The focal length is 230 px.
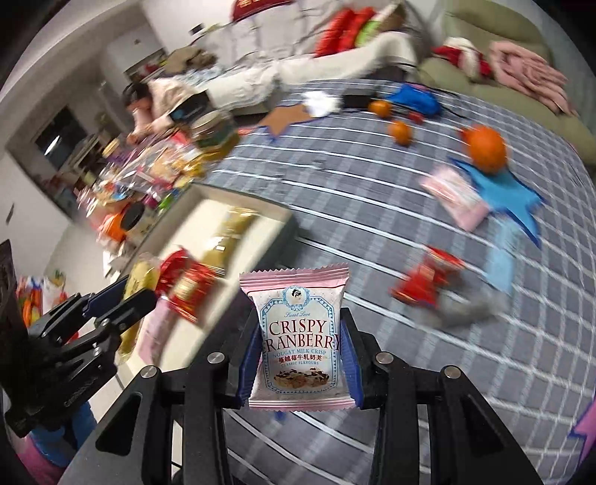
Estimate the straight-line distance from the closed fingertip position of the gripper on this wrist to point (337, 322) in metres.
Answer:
0.029

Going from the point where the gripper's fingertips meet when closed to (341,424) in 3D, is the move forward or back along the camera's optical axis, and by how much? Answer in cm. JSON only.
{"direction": "forward", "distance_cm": 2.1}

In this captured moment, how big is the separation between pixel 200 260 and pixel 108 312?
0.148 metres

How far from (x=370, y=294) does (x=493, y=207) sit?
0.196m

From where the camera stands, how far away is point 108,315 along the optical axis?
0.111 metres

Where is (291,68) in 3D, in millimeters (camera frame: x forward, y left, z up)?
(999, 49, 1071)

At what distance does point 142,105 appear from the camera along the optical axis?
3.126 ft

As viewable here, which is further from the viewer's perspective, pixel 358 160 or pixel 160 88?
pixel 160 88

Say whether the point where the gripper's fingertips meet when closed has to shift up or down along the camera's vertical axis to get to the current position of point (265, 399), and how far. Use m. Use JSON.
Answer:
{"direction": "down", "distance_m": 0.040}

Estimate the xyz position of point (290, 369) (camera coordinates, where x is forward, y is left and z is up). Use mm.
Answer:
(100, 5, -55)

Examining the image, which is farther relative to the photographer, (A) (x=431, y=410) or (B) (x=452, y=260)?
(B) (x=452, y=260)

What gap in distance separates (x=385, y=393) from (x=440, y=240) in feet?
0.643

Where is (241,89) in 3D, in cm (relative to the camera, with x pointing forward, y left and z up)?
(123.4, 40.1, 112.7)

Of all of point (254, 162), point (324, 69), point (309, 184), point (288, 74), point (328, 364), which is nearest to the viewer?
point (328, 364)

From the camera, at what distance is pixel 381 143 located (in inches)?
12.06

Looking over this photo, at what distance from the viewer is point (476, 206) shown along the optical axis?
198mm

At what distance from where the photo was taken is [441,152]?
0.268m

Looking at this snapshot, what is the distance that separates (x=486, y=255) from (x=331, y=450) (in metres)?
0.237

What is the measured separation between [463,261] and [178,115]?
0.952m

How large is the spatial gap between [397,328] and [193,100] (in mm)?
946

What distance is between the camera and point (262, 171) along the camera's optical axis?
1.114ft

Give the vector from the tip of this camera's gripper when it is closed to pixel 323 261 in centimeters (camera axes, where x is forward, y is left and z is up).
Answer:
(10.4, -2.3, 3.0)

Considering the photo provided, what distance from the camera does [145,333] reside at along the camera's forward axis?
22.0cm

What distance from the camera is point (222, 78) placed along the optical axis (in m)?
1.374

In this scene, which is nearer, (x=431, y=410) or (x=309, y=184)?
(x=431, y=410)

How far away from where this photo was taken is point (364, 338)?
93 millimetres

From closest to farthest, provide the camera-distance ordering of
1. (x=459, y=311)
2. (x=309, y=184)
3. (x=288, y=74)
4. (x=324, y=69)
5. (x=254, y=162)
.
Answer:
(x=459, y=311) → (x=309, y=184) → (x=254, y=162) → (x=324, y=69) → (x=288, y=74)
